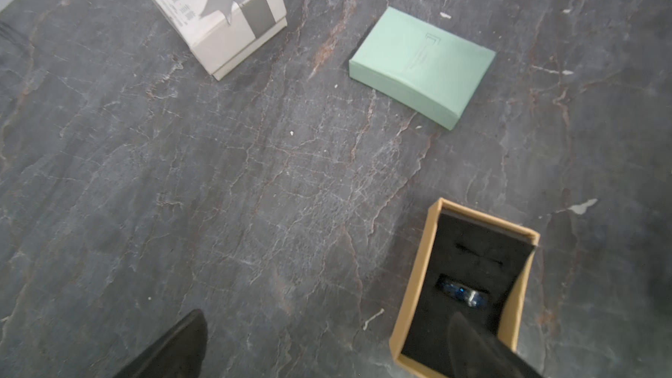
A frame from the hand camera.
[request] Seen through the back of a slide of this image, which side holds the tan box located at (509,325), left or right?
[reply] left
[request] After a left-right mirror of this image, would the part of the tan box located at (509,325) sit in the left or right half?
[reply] left
